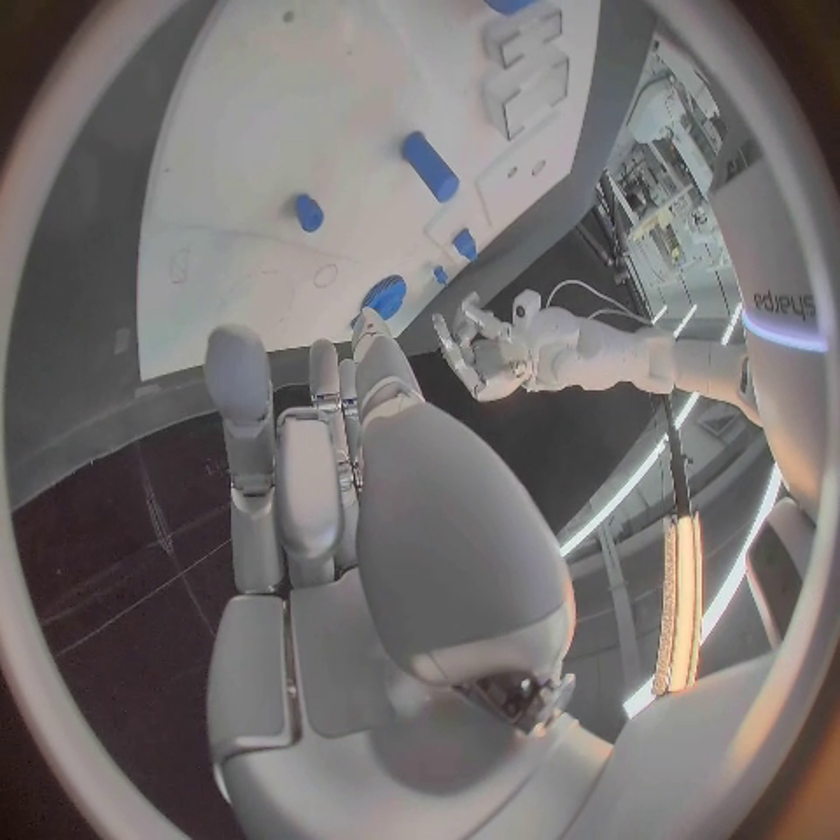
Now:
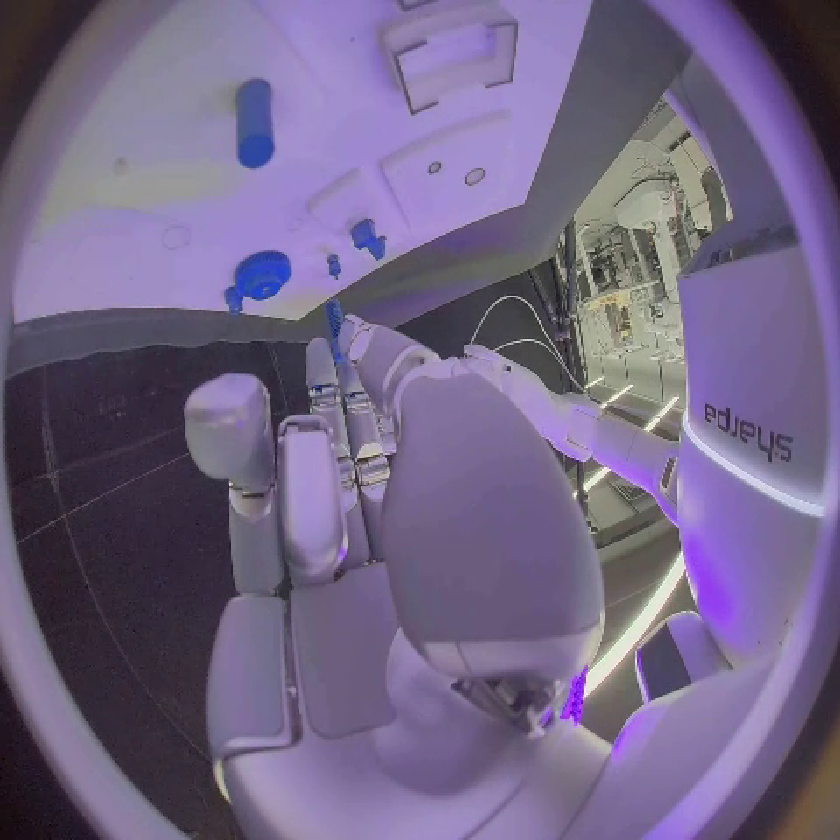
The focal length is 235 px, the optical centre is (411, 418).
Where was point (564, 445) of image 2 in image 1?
[647, 382]
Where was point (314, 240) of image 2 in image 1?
[423, 258]
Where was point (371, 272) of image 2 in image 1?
[461, 270]
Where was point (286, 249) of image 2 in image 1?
[402, 271]
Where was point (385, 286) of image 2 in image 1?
[466, 283]
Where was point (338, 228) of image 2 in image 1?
[444, 242]
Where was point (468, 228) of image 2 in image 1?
[530, 210]
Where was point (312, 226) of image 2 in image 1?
[424, 246]
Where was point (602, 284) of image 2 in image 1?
[640, 208]
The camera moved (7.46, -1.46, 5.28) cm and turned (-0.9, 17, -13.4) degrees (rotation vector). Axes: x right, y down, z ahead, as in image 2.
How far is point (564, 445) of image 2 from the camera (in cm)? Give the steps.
In image 1: (647, 382)
Lens distortion: too large to triangulate
Estimated depth: about 43.5 cm
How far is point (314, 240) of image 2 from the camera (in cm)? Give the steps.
In image 1: (423, 258)
Lens distortion: too large to triangulate
Estimated depth: about 20.5 cm
